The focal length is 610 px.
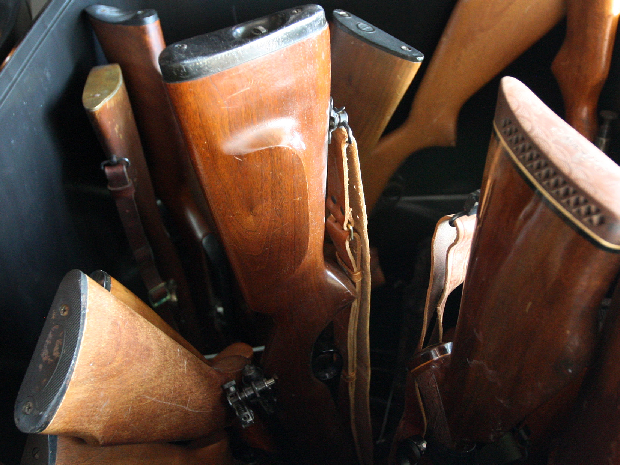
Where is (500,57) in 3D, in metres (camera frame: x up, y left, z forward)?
(0.25, -0.27, 0.86)

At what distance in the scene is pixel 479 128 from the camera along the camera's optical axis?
3.20 feet

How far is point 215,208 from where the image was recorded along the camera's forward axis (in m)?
0.58

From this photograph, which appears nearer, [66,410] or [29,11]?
[66,410]

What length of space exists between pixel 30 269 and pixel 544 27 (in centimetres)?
72

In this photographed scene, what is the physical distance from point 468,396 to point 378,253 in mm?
488

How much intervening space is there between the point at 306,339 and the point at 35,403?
310mm

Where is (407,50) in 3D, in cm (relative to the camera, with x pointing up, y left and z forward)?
(23, -12, 76)

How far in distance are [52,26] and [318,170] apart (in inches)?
16.2

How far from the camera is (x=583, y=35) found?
0.77 m

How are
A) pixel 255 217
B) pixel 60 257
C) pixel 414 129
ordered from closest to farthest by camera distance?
1. pixel 255 217
2. pixel 60 257
3. pixel 414 129

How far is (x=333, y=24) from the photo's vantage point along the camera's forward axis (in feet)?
2.54

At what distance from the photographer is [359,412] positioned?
747 millimetres

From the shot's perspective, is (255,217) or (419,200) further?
(419,200)

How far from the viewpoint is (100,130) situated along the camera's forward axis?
0.74 m

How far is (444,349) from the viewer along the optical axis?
0.59m

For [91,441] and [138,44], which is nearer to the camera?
[91,441]

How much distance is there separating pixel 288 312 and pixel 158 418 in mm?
175

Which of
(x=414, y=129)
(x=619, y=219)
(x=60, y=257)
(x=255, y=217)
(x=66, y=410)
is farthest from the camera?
(x=414, y=129)

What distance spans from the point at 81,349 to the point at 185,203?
46cm

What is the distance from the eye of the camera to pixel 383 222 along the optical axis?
1016 mm

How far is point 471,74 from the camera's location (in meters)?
0.88

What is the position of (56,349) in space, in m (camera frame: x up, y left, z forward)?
(-0.09, 0.19, 0.46)
